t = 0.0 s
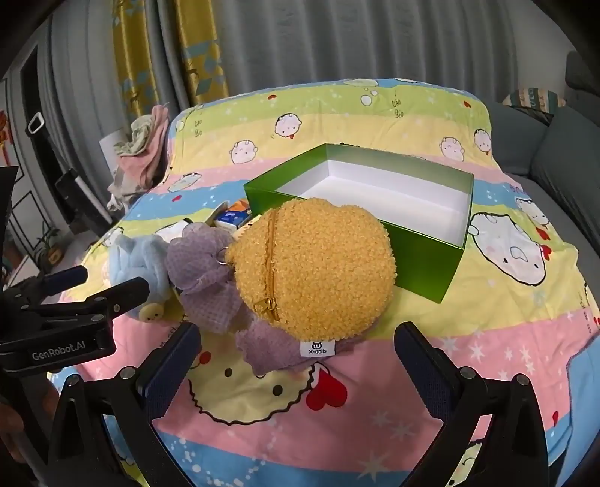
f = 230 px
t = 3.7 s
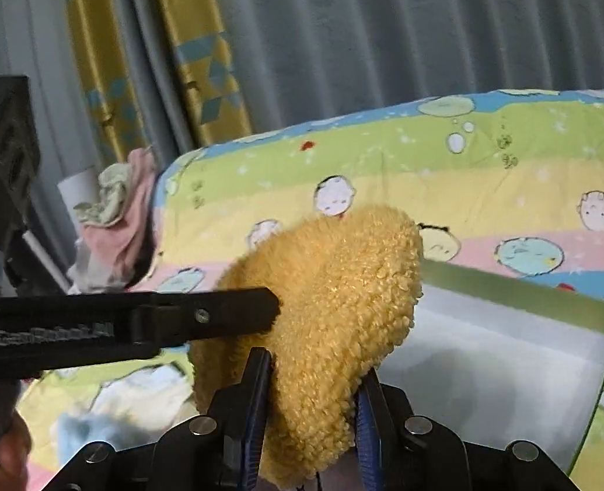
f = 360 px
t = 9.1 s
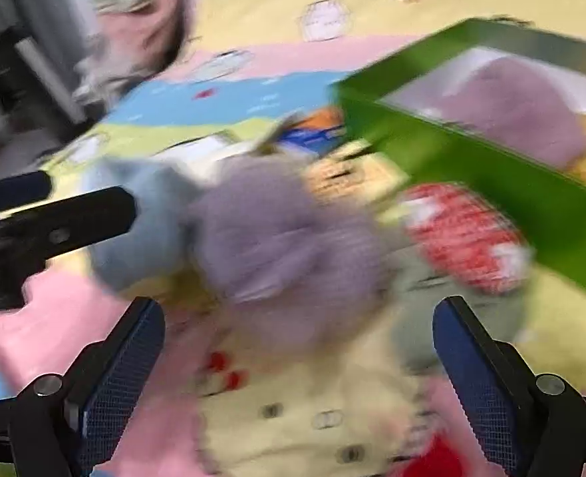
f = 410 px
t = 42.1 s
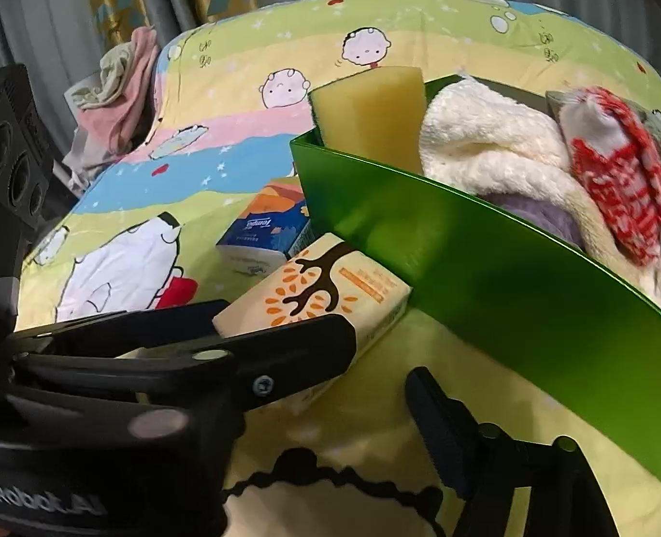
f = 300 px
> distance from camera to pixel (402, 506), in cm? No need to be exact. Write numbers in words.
eight centimetres
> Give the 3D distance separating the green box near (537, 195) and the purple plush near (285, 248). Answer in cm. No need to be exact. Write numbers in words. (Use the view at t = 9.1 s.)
thirteen centimetres
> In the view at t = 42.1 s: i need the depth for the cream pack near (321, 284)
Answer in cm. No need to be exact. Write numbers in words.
thirteen centimetres
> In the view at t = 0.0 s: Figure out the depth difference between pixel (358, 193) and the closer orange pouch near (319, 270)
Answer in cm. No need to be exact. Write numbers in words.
twenty-two centimetres
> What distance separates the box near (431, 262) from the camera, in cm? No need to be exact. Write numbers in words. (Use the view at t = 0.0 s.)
eighteen centimetres
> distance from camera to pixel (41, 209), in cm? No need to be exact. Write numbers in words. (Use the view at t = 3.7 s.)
one hundred forty centimetres
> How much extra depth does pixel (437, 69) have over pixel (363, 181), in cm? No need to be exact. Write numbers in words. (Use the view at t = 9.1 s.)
seven centimetres
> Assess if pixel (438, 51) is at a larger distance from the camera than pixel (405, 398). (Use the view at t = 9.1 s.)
yep
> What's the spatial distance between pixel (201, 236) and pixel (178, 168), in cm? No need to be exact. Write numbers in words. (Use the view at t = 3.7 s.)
eighteen centimetres
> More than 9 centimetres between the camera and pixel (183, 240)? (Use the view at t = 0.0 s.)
yep
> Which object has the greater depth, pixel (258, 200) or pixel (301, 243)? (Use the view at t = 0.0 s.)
pixel (258, 200)
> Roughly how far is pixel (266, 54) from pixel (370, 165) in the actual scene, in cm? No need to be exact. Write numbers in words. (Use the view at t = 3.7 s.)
sixty centimetres
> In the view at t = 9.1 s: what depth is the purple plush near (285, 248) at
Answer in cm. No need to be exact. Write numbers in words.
nineteen centimetres
